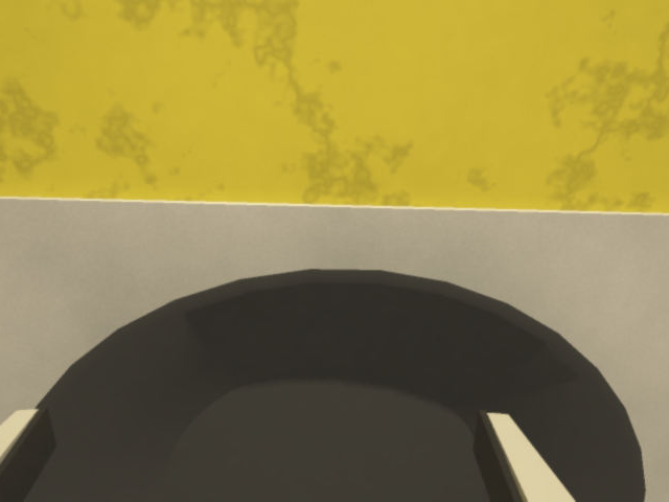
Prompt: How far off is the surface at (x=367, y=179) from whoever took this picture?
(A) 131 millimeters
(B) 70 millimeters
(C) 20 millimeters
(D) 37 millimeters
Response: A

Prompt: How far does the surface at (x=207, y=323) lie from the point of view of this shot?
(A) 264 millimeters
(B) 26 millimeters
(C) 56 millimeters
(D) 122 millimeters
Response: D

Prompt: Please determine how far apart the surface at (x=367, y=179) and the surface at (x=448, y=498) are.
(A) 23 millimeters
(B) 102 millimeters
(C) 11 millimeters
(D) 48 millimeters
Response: B

